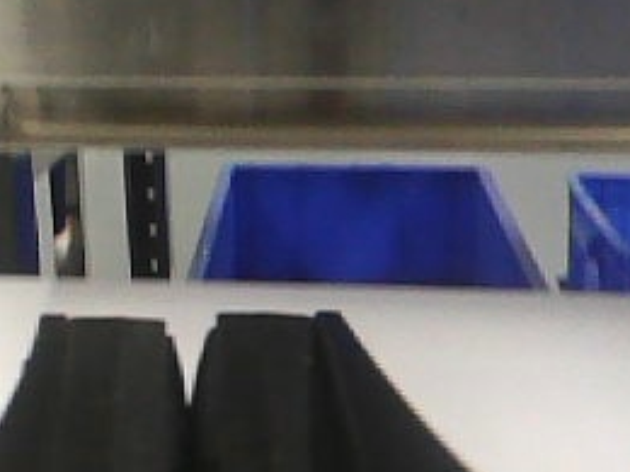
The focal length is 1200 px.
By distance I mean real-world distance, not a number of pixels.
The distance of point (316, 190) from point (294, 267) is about 3.3 in.
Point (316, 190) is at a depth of 47.6 in.
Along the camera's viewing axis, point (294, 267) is 48.4 in out.
